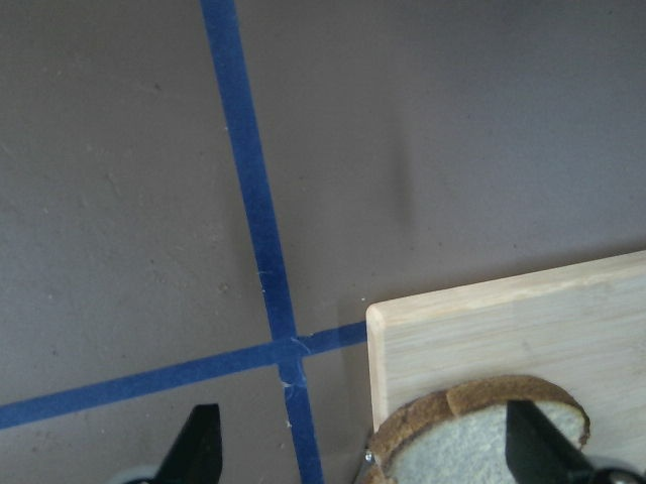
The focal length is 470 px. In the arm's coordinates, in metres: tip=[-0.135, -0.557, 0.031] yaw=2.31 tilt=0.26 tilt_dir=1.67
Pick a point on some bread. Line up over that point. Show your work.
Bread: pixel (445, 438)
Where the gripper would land: (336, 361)
Error right in the picture ~ 0.036 m
Error up in the picture ~ -0.023 m
Picture right, in the arm's axes = (cos(yaw), sin(yaw)) = (cos(2.31), sin(2.31)) = (-0.674, 0.739)
Picture up, in the arm's axes = (-sin(yaw), cos(yaw)) = (-0.739, -0.674)
Move = error right * picture right + error up * picture up = 0.036 * (-0.674, 0.739) + (-0.023) * (-0.739, -0.674) = (-0.007, 0.042) m
Goal = tip + move = (-0.135, -0.557) + (-0.007, 0.042) = (-0.142, -0.515) m
Distance to move = sqrt((-0.007)**2 + 0.042**2) = 0.043 m
Lined up before the move (within 0.02 m)? 0.043 >= 0.02, so no
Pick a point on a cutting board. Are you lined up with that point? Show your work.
Cutting board: pixel (566, 327)
Where the gripper would land: (336, 361)
Error right in the picture ~ 0.093 m
Error up in the picture ~ 0.011 m
Picture right, in the arm's axes = (cos(yaw), sin(yaw)) = (cos(2.31), sin(2.31)) = (-0.674, 0.739)
Picture up, in the arm's axes = (-sin(yaw), cos(yaw)) = (-0.739, -0.674)
Move = error right * picture right + error up * picture up = 0.093 * (-0.674, 0.739) + 0.011 * (-0.739, -0.674) = (-0.071, 0.061) m
Goal = tip + move = (-0.135, -0.557) + (-0.071, 0.061) = (-0.206, -0.496) m
Distance to move = sqrt((-0.071)**2 + 0.061**2) = 0.094 m
Lined up (within 0.02 m)? 0.094 >= 0.02, so no
